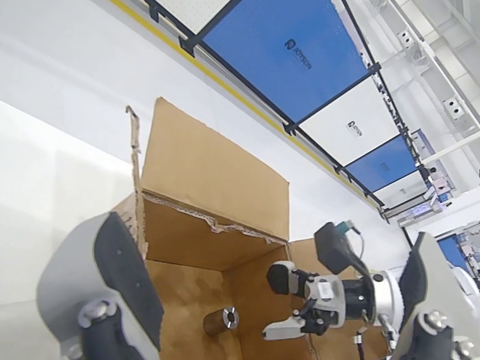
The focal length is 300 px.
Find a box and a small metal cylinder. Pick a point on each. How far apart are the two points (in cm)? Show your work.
Box: pixel (216, 210), depth ≈ 41.7 cm
Small metal cylinder: pixel (221, 320), depth ≈ 48.6 cm
Offset in the image plane ≈ 17.8 cm
Depth offset = 48.6 − 41.7 = 6.9 cm
Straight-line distance = √(offset in the image plane² + depth offset²) = √(17.8² + 6.9²) = 19.1 cm
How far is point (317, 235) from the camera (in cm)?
38.5
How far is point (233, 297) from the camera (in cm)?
59.7
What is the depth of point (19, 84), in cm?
113.2
